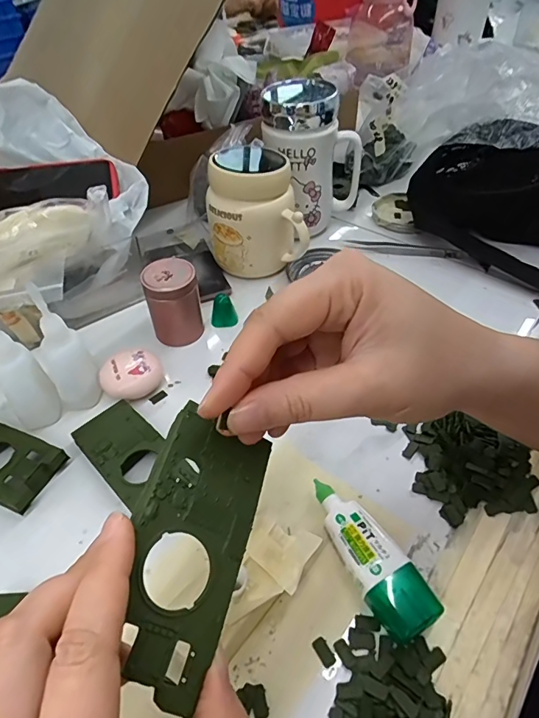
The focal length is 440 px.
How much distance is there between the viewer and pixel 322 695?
0.750 ft

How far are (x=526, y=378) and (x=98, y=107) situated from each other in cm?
52.9

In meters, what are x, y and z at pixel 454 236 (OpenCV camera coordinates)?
(0.195, -0.129, 0.467)

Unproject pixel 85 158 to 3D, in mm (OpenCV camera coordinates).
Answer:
(-186, -203, 449)

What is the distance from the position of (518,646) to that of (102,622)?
8.96 inches

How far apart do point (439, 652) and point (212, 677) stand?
146 mm

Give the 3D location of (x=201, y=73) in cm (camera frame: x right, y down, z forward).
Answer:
(-7.9, -32.9, 51.2)

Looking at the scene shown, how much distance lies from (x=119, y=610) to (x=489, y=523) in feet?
0.78

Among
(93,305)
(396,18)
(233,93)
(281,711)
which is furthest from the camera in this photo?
(396,18)

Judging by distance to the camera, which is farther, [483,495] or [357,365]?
[483,495]

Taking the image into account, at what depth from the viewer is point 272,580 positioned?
0.23 metres

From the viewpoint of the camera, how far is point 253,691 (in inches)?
9.05

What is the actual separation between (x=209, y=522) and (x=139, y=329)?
266mm

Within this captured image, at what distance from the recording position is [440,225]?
476 millimetres

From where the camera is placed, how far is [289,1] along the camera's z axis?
0.84 m

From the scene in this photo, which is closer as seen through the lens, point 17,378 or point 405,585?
point 405,585

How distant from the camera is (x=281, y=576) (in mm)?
235

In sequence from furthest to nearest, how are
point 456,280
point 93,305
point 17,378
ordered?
1. point 456,280
2. point 93,305
3. point 17,378

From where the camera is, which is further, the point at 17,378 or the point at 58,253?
the point at 58,253

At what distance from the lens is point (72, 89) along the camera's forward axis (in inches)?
20.74

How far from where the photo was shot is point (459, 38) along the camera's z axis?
92.1cm

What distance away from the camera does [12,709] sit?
11.6 centimetres

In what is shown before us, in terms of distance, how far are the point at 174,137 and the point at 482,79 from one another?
35.8 centimetres
